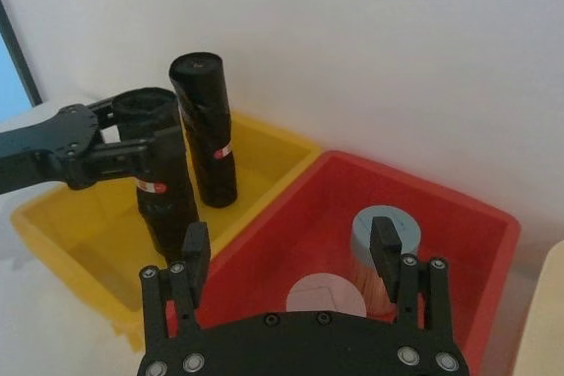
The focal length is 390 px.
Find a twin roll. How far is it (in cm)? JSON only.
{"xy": [204, 121], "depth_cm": 36.1}
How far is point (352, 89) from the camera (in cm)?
37.7
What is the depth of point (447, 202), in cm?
33.6
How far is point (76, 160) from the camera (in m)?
0.233
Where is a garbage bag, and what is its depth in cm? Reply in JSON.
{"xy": [164, 206], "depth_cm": 33.2}
